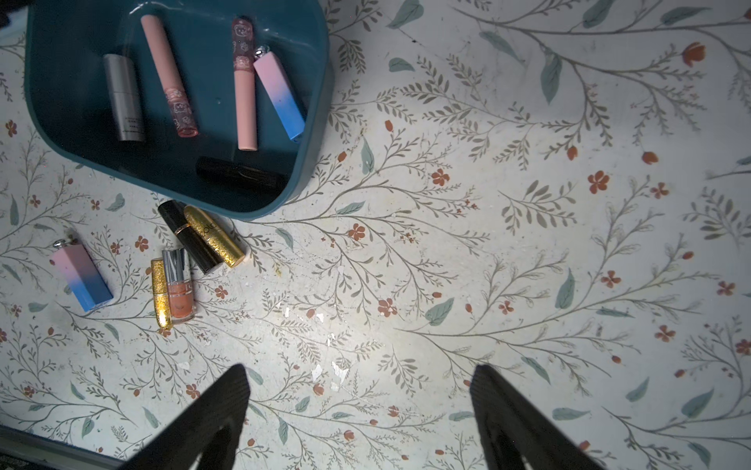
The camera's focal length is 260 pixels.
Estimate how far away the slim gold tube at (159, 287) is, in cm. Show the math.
Physical span ≈ 7.1 cm
Edge pixels: (155, 259), (165, 329)
Span in pixels = √((165 − 155)² + (329 − 259)²) = 71 px
Distance from the camera = focal length × physical span / span in pixels = 260 × 7.1 / 71 = 26.0 cm
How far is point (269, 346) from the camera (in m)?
0.29
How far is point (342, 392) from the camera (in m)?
0.28
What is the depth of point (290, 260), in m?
0.27
